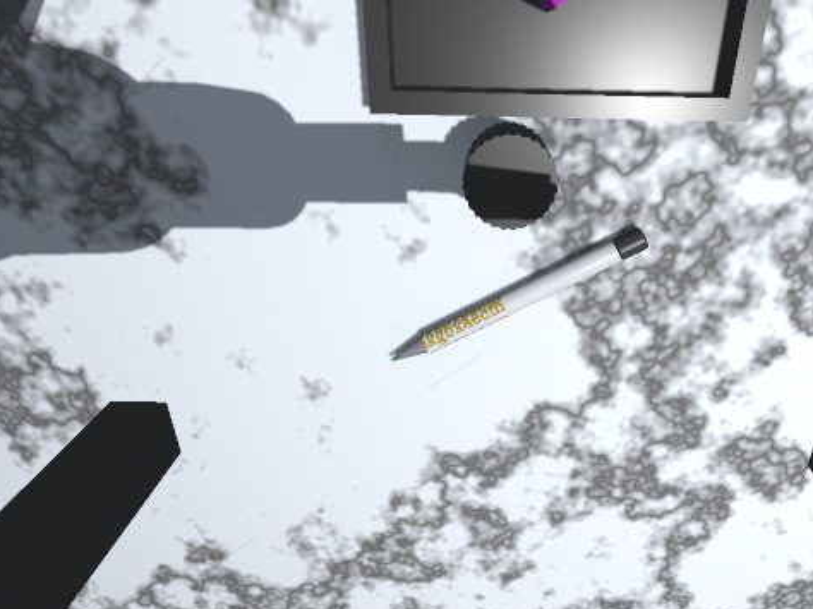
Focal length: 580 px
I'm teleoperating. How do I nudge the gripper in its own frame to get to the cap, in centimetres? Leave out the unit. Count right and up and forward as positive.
[+0.5, +1.1, +12.0]
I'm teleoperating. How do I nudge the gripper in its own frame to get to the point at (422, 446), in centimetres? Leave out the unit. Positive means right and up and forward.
[-3.5, -12.8, +14.6]
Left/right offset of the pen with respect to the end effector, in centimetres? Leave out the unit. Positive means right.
+1.4
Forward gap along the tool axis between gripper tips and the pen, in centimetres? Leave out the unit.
14.0
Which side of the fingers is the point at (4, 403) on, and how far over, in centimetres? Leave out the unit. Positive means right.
-23.3
